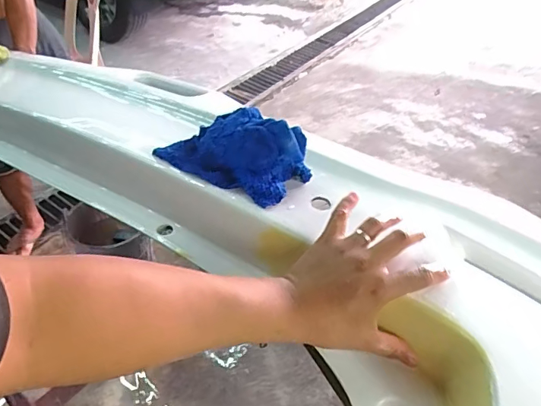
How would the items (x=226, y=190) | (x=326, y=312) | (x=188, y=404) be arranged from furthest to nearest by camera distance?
(x=188, y=404), (x=226, y=190), (x=326, y=312)

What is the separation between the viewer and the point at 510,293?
1.686 ft

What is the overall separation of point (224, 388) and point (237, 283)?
1188 mm

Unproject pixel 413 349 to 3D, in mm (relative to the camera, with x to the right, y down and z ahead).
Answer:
(143, 146, 468)

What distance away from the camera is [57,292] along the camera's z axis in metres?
0.299

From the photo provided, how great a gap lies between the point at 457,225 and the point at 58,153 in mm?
610

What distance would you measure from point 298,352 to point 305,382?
0.105 m

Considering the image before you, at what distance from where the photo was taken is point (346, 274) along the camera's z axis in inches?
16.98

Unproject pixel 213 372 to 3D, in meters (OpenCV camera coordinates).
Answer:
(-0.191, 0.562, 1.497)

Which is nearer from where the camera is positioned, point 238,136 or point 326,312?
point 326,312

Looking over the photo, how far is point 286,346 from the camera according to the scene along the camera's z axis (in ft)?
5.176

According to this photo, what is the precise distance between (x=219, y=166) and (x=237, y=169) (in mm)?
24

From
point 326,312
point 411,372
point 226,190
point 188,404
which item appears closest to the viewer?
point 326,312

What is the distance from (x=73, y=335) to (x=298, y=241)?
0.852ft

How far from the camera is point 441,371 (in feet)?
1.491

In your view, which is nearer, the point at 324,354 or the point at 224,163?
the point at 324,354

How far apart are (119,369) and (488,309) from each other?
40.1 cm

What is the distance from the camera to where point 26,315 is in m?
0.287

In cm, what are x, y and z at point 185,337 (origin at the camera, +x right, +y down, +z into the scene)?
(-6.7, 10.5, 35.0)

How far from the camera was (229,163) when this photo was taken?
54.3cm

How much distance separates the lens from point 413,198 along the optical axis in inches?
22.19

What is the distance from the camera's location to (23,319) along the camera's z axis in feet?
0.939
